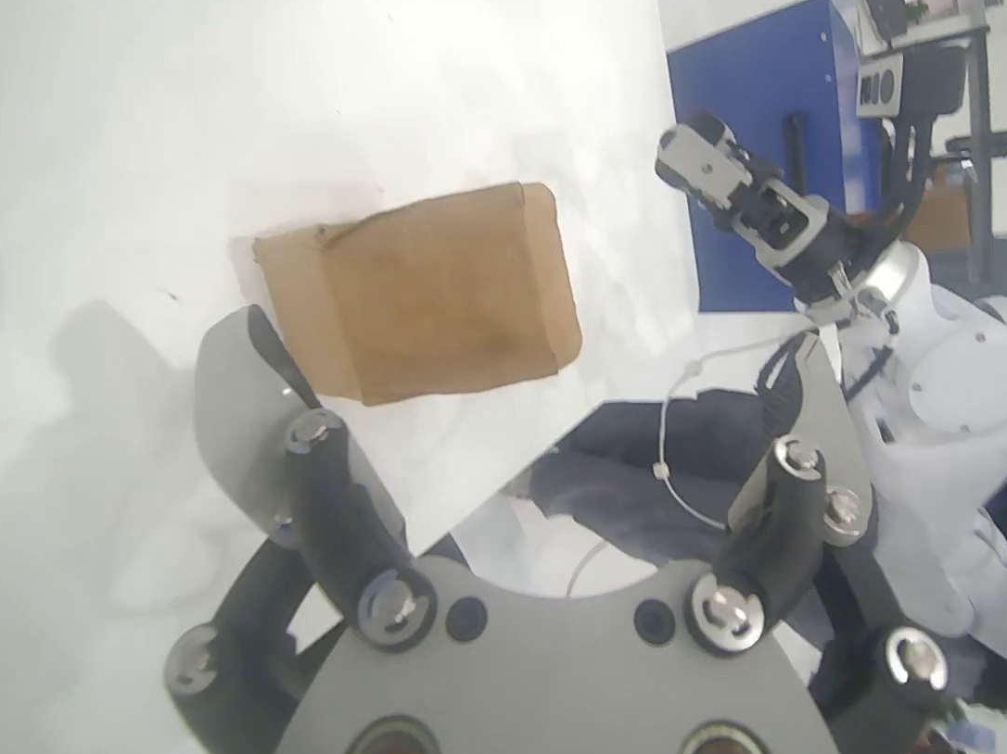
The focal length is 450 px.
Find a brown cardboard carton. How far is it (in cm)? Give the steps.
Position in the image: (453, 292)
Edge pixels: (400, 209), (438, 393)
Size in pixels = √((438 − 400)² + (393 − 209)²) = 188 px
Actual size ≈ 7.4 cm
Distance from the camera = focal length × actual size ÷ size in pixels = 450 × 7.4 ÷ 188 = 17.7 cm
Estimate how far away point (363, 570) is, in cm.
6.4
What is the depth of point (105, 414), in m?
0.174
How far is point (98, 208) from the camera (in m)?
0.173
